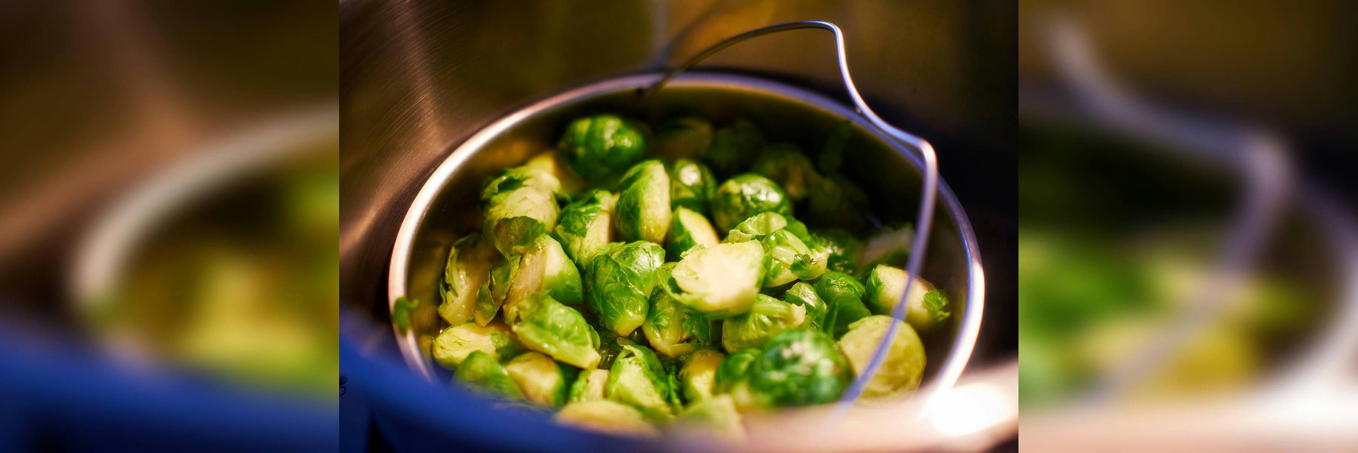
[INFO] camera range to the pile of brussels sprouts: 26.3 centimetres
[INFO] the pile of brussels sprouts len: 17.2 centimetres
